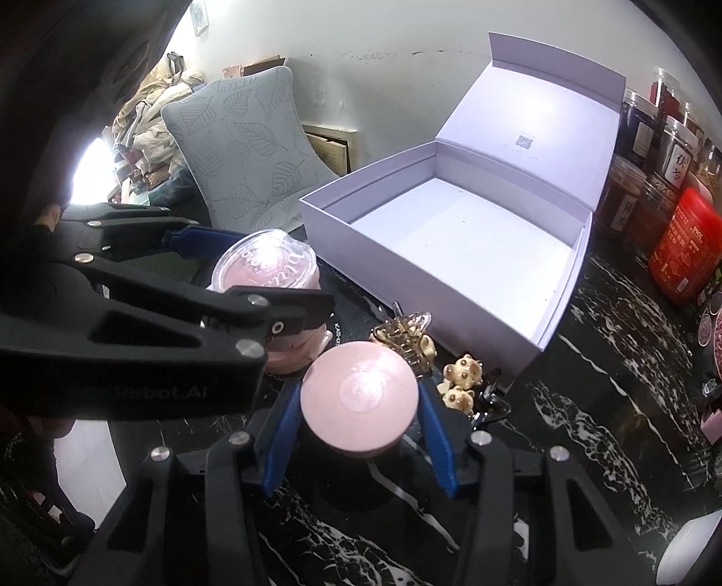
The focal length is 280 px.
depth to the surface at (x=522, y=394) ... 18.1 centimeters.
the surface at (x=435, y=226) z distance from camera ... 28.4 centimeters.
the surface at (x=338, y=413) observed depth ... 10.2 centimeters.
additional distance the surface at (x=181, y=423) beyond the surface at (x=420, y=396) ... 7.2 centimeters.
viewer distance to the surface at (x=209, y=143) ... 27.9 centimeters.
